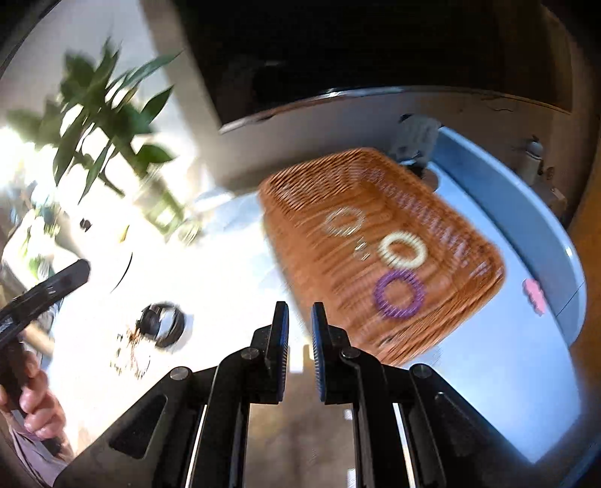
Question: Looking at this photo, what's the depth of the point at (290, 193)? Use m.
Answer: 0.343

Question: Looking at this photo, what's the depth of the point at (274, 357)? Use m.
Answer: 0.077

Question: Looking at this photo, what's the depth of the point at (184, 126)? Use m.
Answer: 0.357

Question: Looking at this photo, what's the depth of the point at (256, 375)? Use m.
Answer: 0.070

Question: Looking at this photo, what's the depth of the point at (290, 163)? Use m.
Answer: 0.445

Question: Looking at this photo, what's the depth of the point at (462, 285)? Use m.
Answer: 0.206

